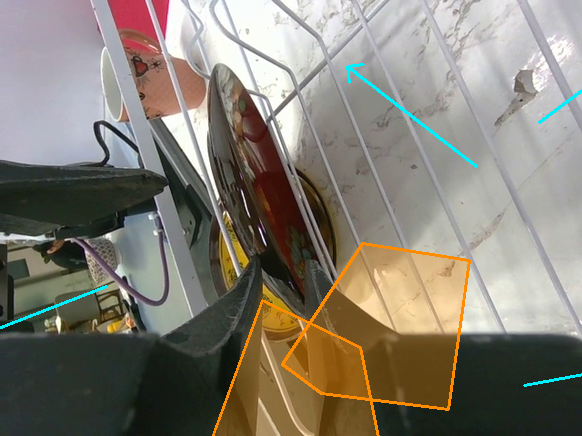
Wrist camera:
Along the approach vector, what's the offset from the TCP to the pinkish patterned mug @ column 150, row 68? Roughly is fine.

approximately 9 in

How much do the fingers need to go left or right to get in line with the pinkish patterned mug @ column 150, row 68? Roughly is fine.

5 in to the left

